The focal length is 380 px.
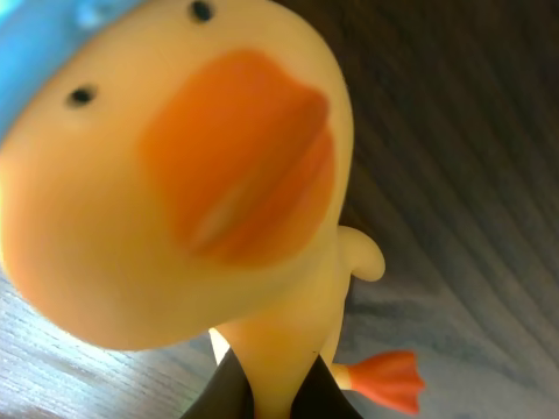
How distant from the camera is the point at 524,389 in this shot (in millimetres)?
145

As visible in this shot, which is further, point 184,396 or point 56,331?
point 184,396

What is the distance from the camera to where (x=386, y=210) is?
102 mm

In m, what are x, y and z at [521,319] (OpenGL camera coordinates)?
(0.078, -0.036, -0.124)

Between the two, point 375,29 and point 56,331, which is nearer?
point 375,29

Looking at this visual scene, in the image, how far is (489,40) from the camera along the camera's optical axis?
78 millimetres

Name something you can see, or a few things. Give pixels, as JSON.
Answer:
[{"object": "duck", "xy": [171, 197]}]

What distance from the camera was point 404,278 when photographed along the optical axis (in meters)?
0.115

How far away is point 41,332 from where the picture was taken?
134 mm

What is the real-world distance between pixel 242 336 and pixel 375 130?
0.179 ft

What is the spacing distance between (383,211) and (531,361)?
88mm

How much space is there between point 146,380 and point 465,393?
0.411 ft

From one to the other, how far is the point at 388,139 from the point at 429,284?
5.1 centimetres

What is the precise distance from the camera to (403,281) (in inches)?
4.55

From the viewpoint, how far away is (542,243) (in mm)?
106

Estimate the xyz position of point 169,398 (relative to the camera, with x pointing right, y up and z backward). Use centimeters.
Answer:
(-4.6, -7.9, -15.5)

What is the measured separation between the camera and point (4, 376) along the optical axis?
0.151m

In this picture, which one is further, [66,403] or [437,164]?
[66,403]
